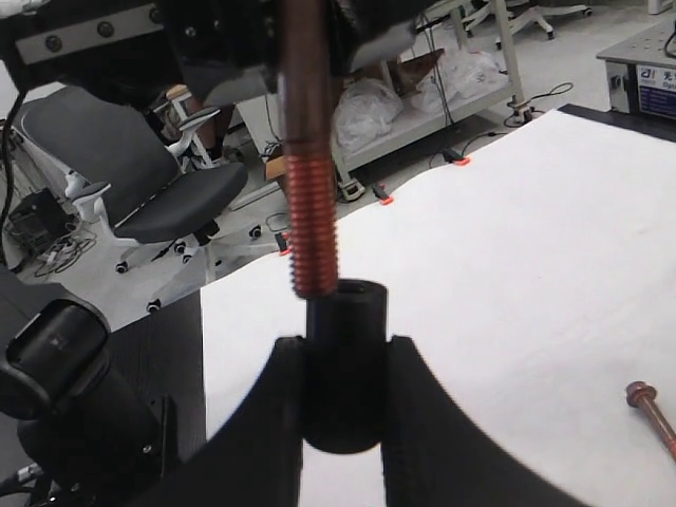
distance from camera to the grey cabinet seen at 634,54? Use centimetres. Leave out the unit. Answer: 72.3
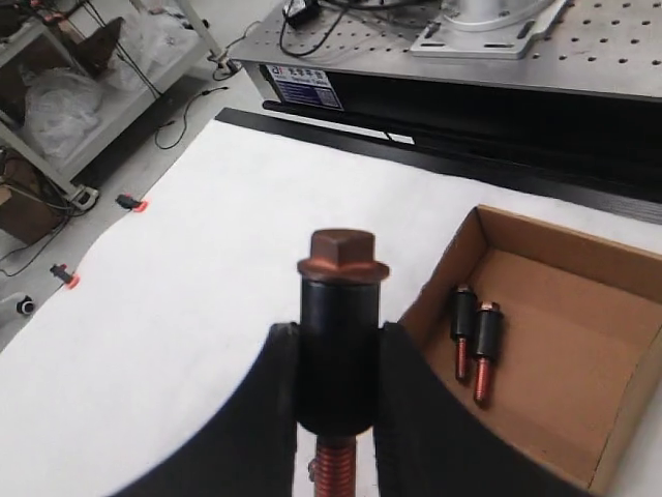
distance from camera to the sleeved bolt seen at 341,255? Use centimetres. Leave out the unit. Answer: 10.8
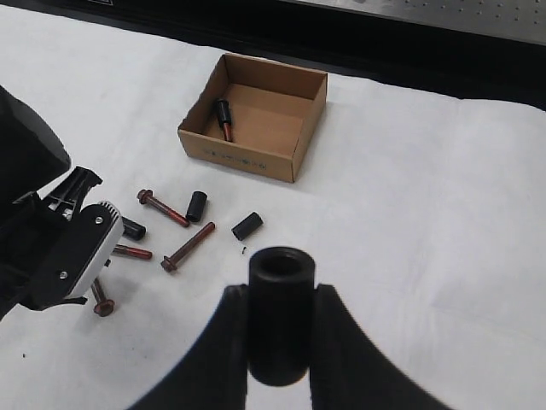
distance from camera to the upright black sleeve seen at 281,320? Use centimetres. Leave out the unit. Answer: 10.5
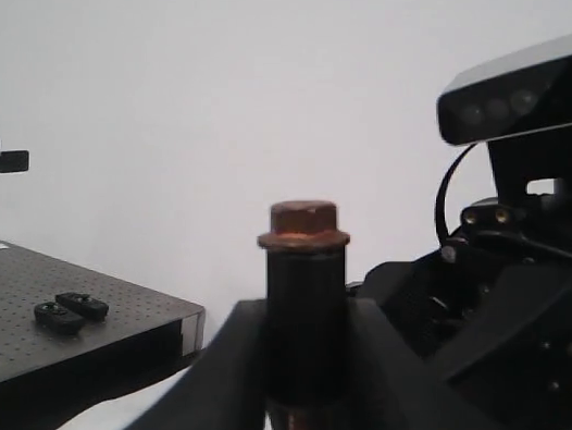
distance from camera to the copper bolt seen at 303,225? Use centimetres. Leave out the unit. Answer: 11.2
